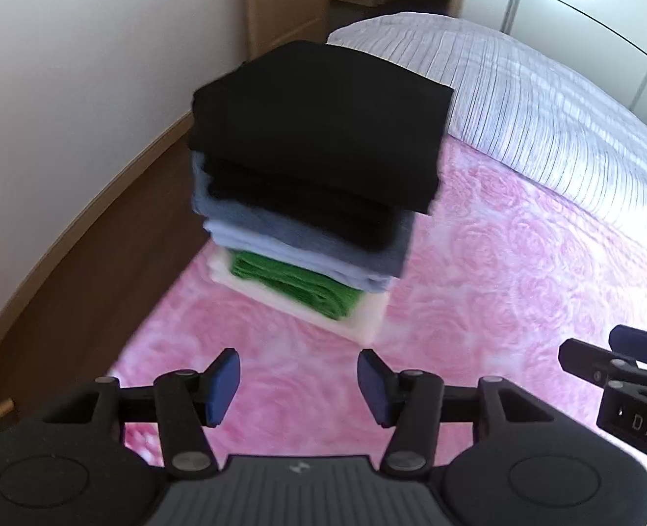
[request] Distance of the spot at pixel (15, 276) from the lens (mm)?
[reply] I'd estimate 961 millimeters.
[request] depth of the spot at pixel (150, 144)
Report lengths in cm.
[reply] The depth is 135.9 centimeters.
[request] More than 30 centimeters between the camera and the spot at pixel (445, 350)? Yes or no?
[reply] yes
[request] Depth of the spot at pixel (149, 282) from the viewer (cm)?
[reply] It's roughly 111.8 centimeters from the lens.
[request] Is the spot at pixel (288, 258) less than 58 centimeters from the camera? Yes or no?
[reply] yes
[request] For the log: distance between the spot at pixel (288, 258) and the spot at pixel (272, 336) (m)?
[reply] ~0.119 meters
